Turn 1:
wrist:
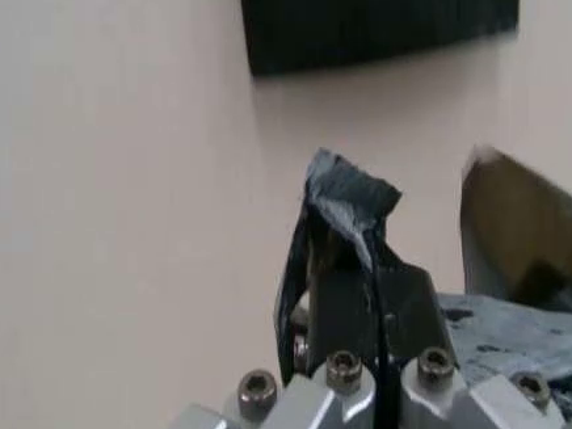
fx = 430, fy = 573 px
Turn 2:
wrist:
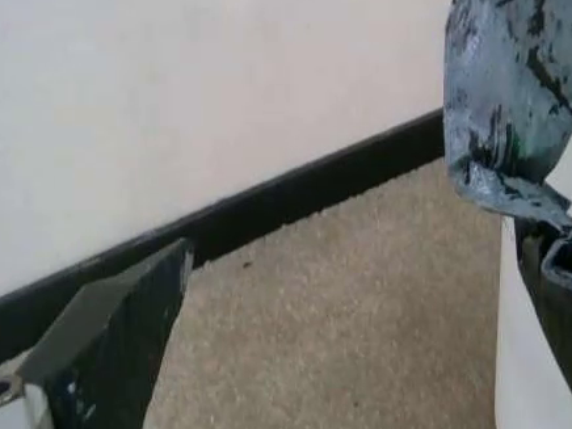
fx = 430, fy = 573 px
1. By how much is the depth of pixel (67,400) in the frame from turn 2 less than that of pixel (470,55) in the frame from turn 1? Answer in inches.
16.9 inches.
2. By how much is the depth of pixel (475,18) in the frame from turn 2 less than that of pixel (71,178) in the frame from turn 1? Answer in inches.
13.7 inches.
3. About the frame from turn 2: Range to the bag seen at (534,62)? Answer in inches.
About 3.4 inches.
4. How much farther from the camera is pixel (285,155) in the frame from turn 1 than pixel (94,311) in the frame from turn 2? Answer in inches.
15.5 inches.
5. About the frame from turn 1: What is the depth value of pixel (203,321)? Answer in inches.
About 20.2 inches.
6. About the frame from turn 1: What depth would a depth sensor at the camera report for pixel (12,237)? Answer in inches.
About 17.4 inches.
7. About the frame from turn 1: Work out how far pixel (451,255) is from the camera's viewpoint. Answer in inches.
About 22.5 inches.
